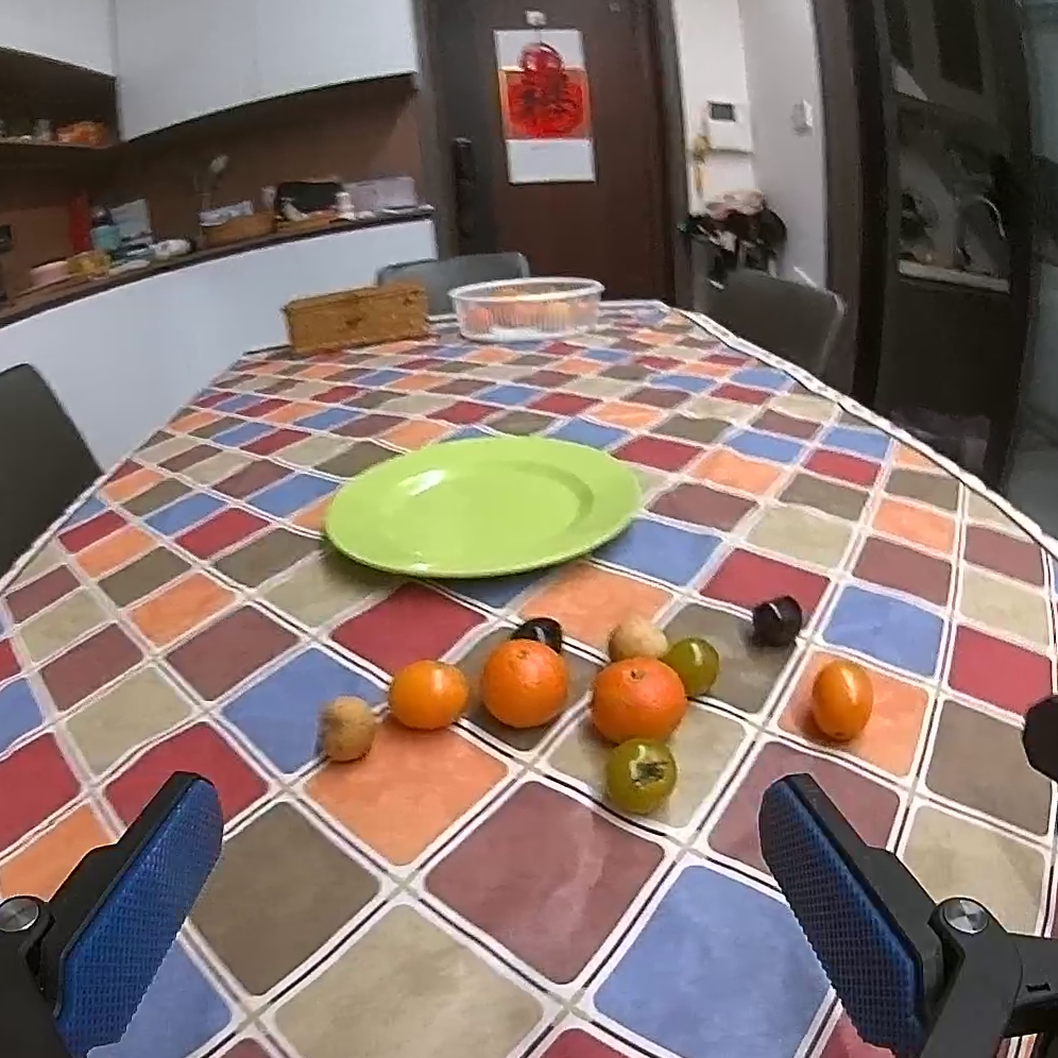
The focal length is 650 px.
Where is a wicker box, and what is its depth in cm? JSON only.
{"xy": [356, 318], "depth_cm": 105.2}
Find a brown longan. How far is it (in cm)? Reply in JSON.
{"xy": [347, 729], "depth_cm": 26.9}
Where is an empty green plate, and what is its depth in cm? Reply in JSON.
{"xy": [483, 506], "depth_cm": 47.1}
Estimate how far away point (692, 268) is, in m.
2.231
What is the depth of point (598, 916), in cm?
20.4
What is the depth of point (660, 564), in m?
0.391
